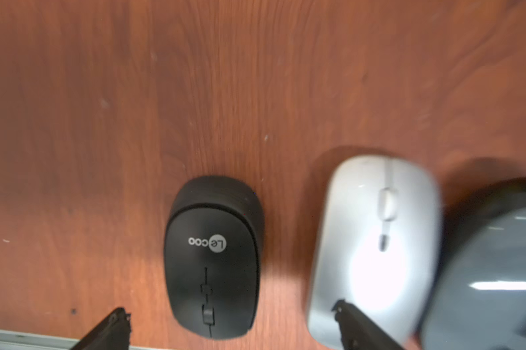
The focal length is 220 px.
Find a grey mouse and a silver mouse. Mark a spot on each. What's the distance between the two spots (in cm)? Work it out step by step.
Grey mouse: at (491, 280), depth ≈ 11.0 cm
Silver mouse: at (373, 240), depth ≈ 11.5 cm
Difference across the image ≈ 5.8 cm
Depth difference = 11.5 − 11.0 = 0.5 cm
Total distance = √(difference across the image² + depth difference²) = √(5.8² + 0.5²) = 5.8 cm
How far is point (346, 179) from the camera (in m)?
0.119
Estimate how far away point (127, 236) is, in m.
0.160
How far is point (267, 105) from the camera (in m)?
0.137
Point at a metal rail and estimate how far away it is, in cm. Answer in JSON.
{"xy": [26, 339], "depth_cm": 19.4}
